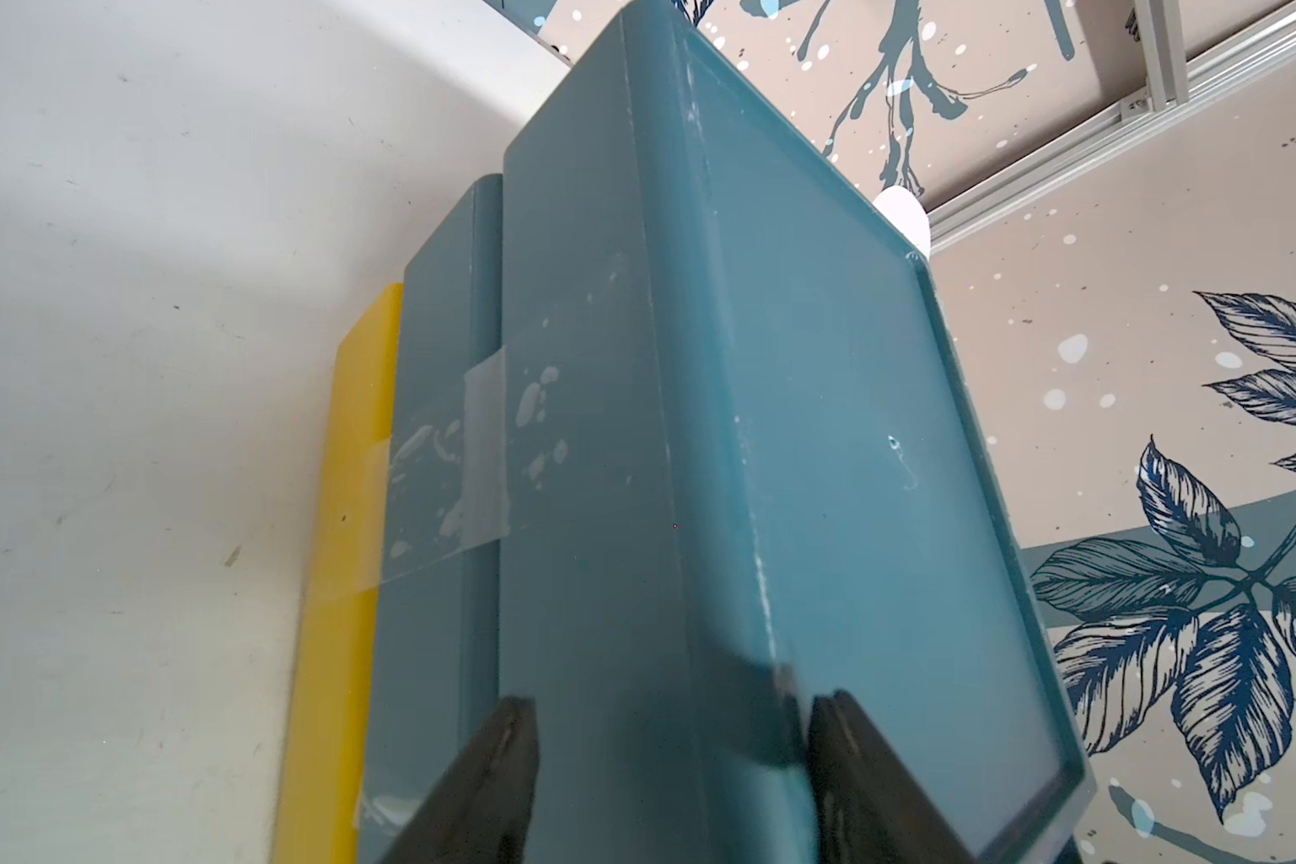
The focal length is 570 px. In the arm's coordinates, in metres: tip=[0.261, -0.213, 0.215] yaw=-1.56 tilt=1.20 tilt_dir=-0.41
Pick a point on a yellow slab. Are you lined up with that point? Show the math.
Yellow slab: pixel (316, 834)
Spot straight below the gripper: (675, 714)
Offset right in the picture ≈ 0.003 m
Offset up in the picture ≈ -0.025 m
Picture right, in the arm's axes = (cos(yaw), sin(yaw)) = (cos(-1.56), sin(-1.56)) = (0.011, -1.000)
Picture up, in the arm's axes = (-sin(yaw), cos(yaw)) = (1.000, 0.011)
Move = offset right × picture right + offset up × picture up = 0.003 × (0.011, -1.000) + (-0.025) × (1.000, 0.011) = (-0.025, -0.003) m
Target = tip + move = (0.261, -0.213) + (-0.025, -0.003) = (0.236, -0.216) m
Distance to move = √((-0.025)² + (-0.003)²) = 0.025 m
Lined up (within 0.02 m)? 0.025 ≥ 0.02, so no
